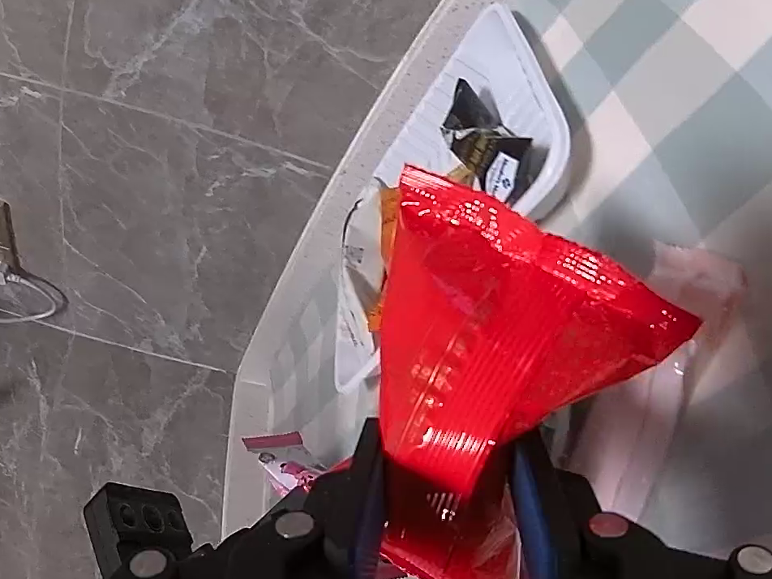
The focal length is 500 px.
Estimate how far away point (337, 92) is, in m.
0.400
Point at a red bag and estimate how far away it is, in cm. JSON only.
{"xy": [507, 323], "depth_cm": 10.3}
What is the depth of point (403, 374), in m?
0.107
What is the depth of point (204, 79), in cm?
36.5
